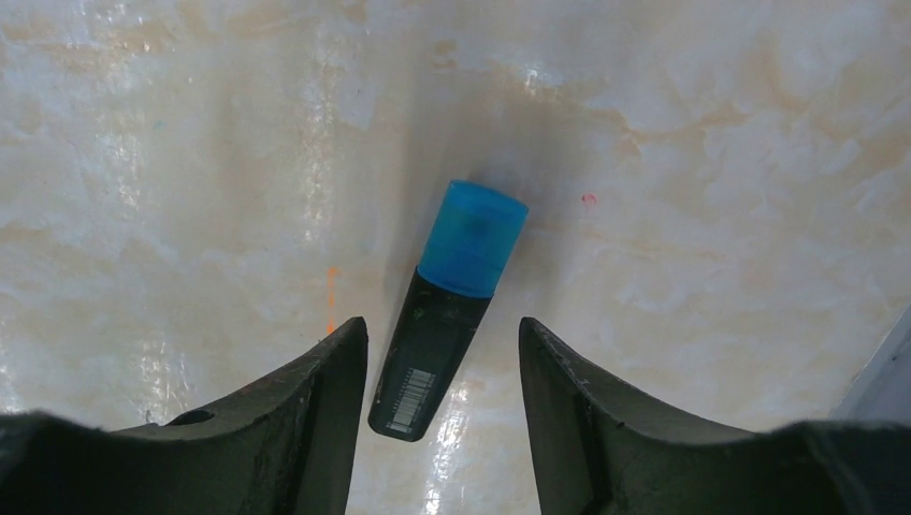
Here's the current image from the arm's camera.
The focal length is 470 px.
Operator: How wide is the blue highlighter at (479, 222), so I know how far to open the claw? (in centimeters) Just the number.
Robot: 2.6
